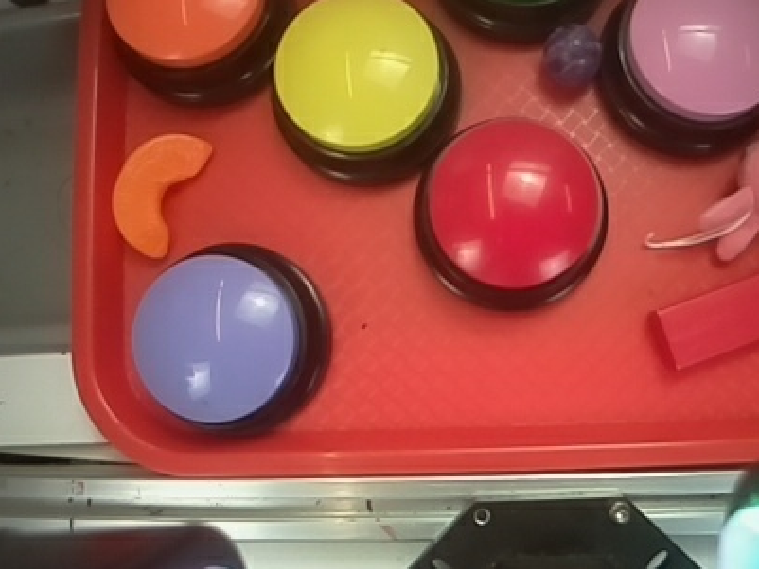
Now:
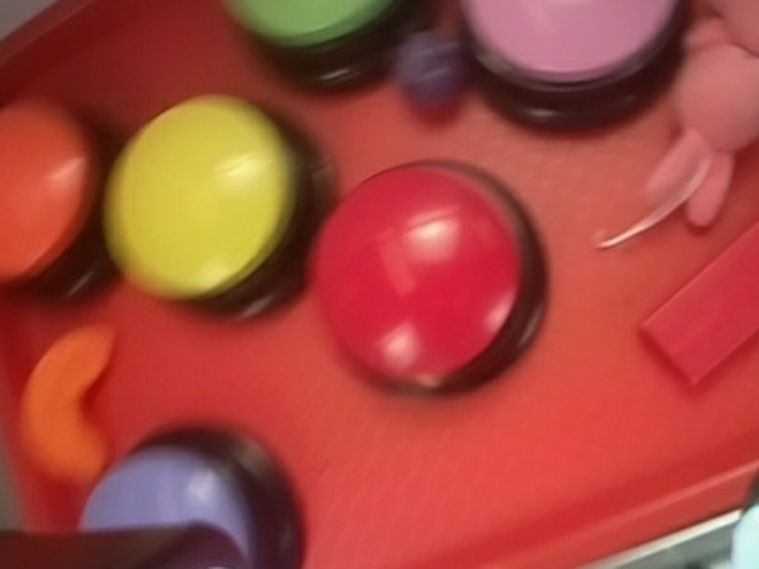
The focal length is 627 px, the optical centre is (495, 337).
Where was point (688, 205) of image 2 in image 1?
[720, 240]
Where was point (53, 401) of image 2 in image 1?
[140, 184]
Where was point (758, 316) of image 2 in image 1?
[736, 339]
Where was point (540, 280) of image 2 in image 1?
[597, 252]
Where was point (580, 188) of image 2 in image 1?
[645, 195]
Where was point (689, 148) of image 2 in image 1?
[743, 200]
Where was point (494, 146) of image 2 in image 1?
[594, 136]
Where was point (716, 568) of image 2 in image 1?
[638, 507]
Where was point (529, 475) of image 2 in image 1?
[523, 393]
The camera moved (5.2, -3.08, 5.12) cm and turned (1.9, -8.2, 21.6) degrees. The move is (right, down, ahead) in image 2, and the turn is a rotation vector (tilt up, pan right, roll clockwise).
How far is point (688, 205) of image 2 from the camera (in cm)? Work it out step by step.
In image 1: (720, 240)
Lens distortion: small
Corrected for the turn = (720, 240) rotated by (-1.9, 8.2, -21.6) degrees = (771, 159)
Shift in x = 771 - 688 = 83 px
Pixels from centre = 771 - 495 = 276 px
Depth = (focal length · move right - pixels from centre · move ahead) / shift = (627 · 5.2 - 276 · 5.12) / 83 = (3260.4 - 1413.12) / 83 = 1847.28 / 83 = 22.3 cm
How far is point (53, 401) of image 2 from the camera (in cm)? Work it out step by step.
In image 1: (140, 184)
Lens distortion: too large to triangulate
Estimated depth ≈ 25.7 cm
